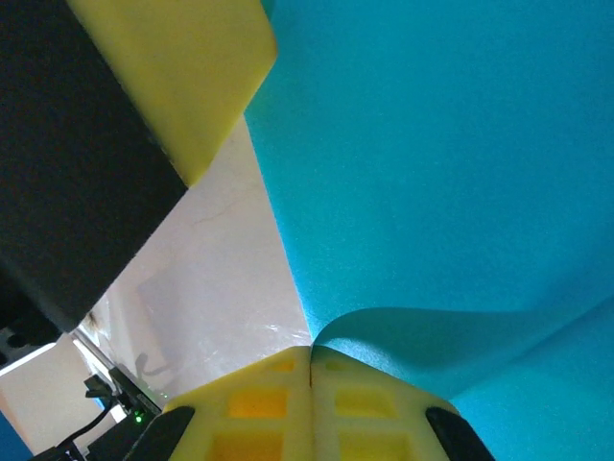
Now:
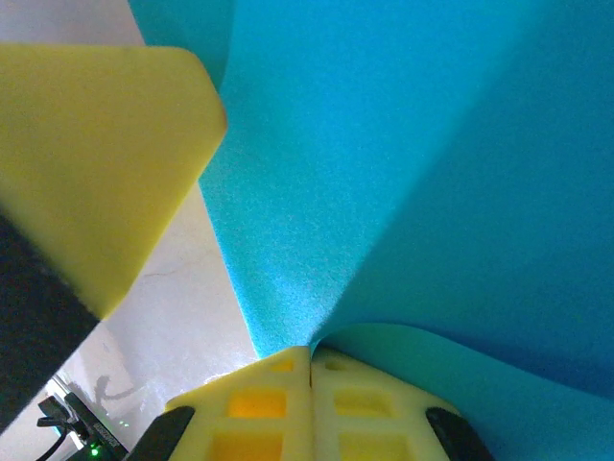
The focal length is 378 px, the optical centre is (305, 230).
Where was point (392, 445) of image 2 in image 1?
on the gripper
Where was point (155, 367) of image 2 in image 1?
[197, 334]
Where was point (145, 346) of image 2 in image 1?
[187, 314]
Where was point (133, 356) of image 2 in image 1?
[175, 328]
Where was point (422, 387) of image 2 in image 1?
on the gripper
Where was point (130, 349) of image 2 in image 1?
[172, 320]
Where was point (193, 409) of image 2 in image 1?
on the gripper
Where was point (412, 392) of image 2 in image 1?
on the gripper
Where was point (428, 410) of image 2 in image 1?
on the gripper
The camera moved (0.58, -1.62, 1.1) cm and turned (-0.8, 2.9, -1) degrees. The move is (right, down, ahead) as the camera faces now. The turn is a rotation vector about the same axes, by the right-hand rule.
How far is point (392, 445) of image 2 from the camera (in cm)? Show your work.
Match in image 1: it moves with the camera, so can't triangulate
Depth by eye ≈ 5.9 cm
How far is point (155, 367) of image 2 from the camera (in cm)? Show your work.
Match in image 1: (197, 334)
Lens distortion: small
With the camera's turn undone = (197, 334) rotated by (0.8, -2.9, 1) degrees = (175, 328)
Shift in y = 328 − 367 = -39 px
Pixels from centre = 328 − 230 = 98 px
Depth = (focal length × move down − pixels from centre × move ahead) ÷ shift = (378 × (-1.62) − 98 × 1.1) ÷ (-39) = (-612.36 − 107.8) ÷ (-39) = -720.16 ÷ (-39) = 18.5 cm
